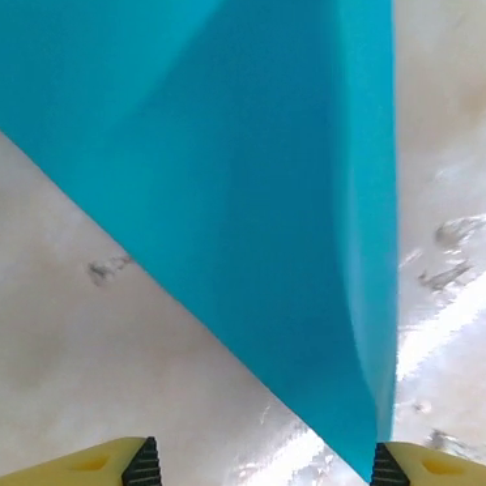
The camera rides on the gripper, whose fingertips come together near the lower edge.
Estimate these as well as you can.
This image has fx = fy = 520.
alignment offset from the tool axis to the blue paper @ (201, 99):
1.5 centimetres to the left / 5.7 centimetres up
